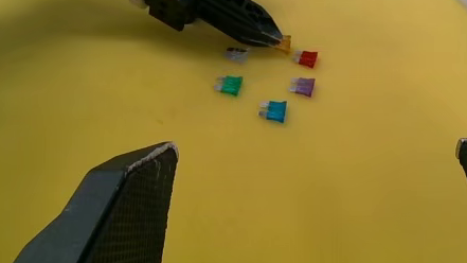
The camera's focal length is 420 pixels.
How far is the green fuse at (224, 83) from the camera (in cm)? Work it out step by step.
True size ≈ 2.0 cm
Opposite edges: (216, 81), (241, 87)
Size in pixels = sqrt((241 - 216)^2 + (87 - 81)^2) = 26 px
Distance from the camera = focal length * true size / size in pixels = 420 * 2.0 / 26 = 32.3 cm
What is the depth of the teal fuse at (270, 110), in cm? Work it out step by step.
True size ≈ 1.9 cm
Opposite edges: (260, 110), (286, 112)
Size in pixels = sqrt((286 - 260)^2 + (112 - 110)^2) = 26 px
Distance from the camera = focal length * true size / size in pixels = 420 * 1.9 / 26 = 30.7 cm
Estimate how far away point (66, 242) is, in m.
0.06
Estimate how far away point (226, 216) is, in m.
0.23
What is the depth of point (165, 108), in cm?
28.7
